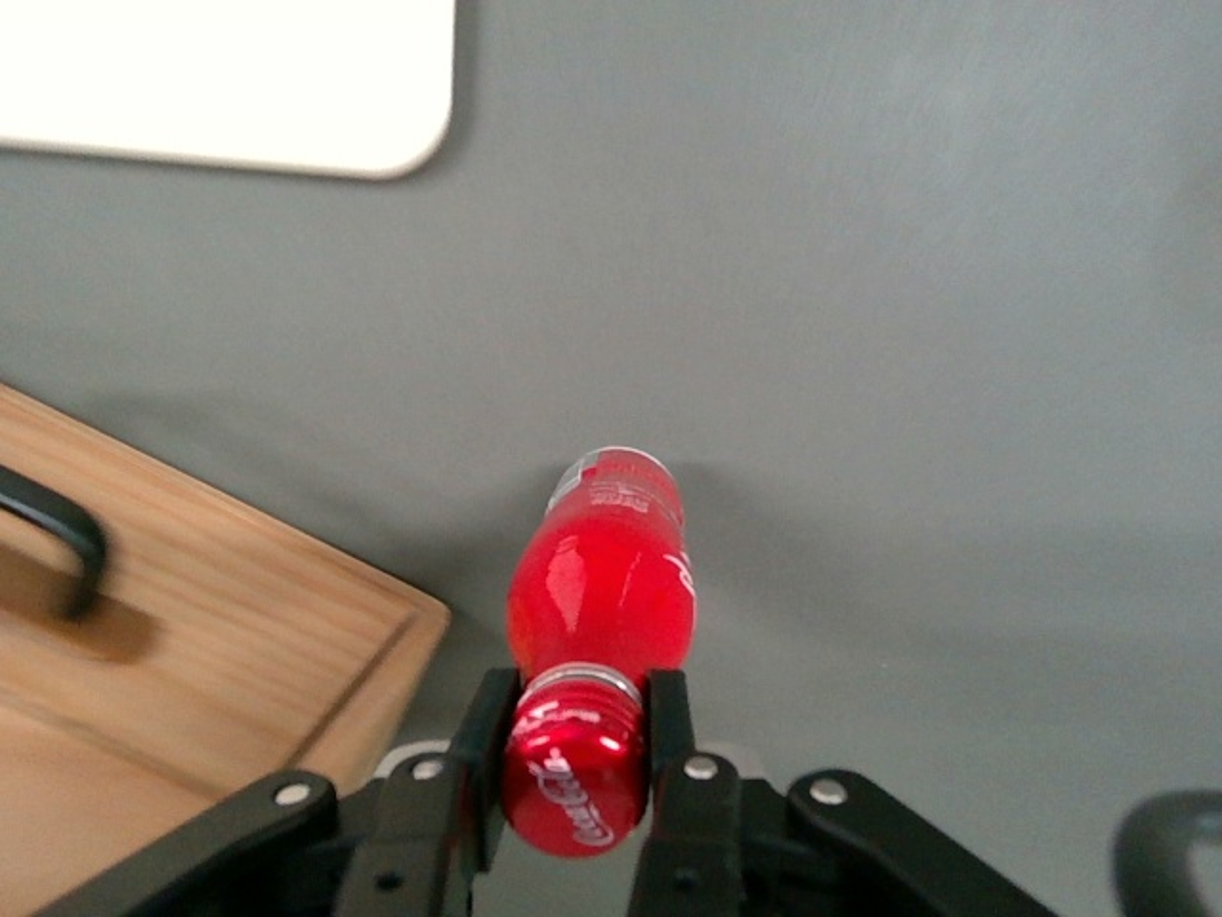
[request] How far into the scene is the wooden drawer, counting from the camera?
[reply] 25.5cm
